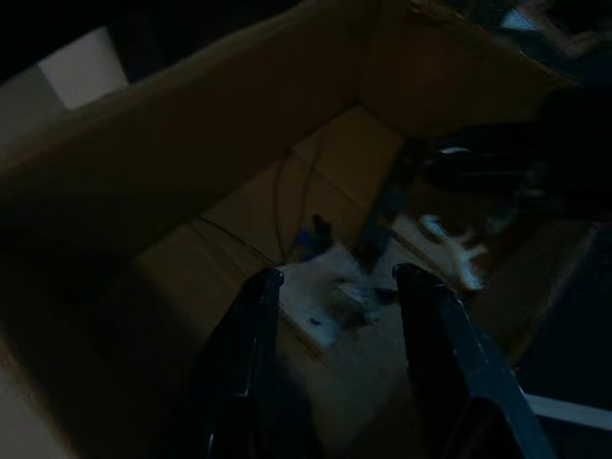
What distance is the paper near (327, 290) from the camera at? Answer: About 14.0in.
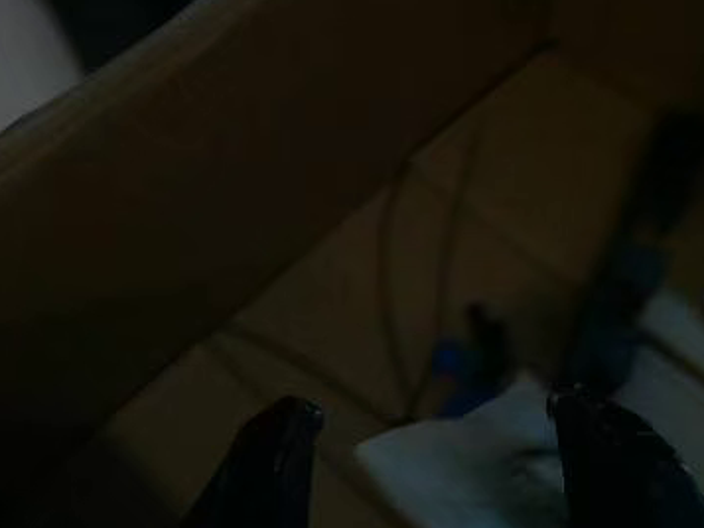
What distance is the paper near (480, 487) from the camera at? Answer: About 13.2in.
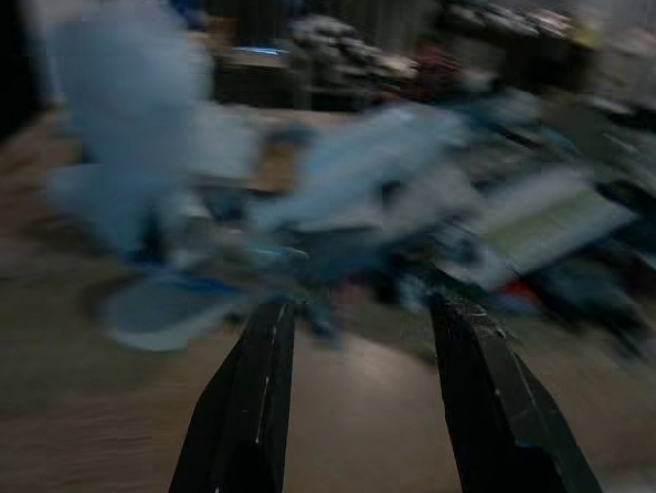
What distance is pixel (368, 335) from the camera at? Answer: About 11.8in.
